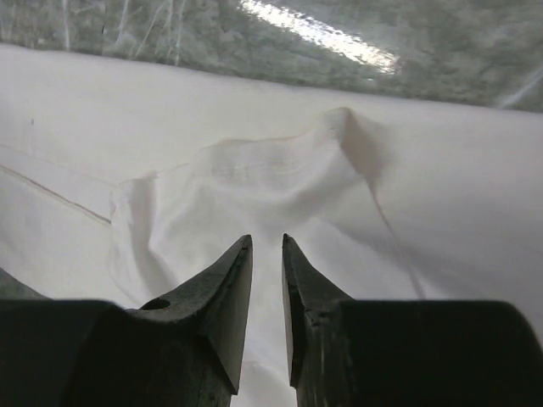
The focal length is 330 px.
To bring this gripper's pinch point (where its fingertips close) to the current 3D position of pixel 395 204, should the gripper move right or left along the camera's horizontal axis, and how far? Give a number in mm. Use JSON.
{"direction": "right", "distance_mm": 61}

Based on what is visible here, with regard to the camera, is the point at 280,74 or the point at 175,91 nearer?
the point at 280,74

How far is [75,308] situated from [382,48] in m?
0.15

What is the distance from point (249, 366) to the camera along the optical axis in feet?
0.72

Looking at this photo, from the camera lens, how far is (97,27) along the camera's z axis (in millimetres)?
220

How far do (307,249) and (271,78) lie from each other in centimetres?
9.3

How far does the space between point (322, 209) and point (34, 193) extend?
0.30 meters

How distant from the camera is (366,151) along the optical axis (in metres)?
0.16

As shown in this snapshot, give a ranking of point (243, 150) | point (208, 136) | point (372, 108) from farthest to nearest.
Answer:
point (208, 136) → point (243, 150) → point (372, 108)

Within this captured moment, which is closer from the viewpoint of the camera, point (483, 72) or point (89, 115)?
point (483, 72)

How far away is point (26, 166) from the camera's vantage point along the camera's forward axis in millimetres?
314

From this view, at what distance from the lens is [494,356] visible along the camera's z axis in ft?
0.10

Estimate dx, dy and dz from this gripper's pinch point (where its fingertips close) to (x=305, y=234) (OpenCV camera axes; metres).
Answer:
(0.021, 0.000, 0.036)

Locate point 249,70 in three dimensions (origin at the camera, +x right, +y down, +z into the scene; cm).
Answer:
(-1.5, -6.9, 17.6)

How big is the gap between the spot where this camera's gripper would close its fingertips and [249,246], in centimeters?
1.4

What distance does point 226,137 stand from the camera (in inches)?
7.44

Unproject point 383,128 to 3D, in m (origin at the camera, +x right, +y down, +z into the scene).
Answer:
(0.048, -0.033, 0.150)

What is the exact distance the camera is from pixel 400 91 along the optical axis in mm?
143

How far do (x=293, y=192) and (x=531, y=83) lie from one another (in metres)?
0.10

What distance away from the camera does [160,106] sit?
0.21 metres

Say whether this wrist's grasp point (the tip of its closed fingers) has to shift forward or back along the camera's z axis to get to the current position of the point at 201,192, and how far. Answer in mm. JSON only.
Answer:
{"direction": "forward", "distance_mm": 35}

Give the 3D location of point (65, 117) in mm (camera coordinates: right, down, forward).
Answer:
(-167, -66, 259)

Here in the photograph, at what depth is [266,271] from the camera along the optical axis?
200 millimetres

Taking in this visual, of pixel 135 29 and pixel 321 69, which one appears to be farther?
pixel 135 29

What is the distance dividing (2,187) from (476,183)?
43.0 centimetres

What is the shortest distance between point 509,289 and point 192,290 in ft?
0.45

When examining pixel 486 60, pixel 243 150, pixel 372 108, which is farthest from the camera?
pixel 243 150
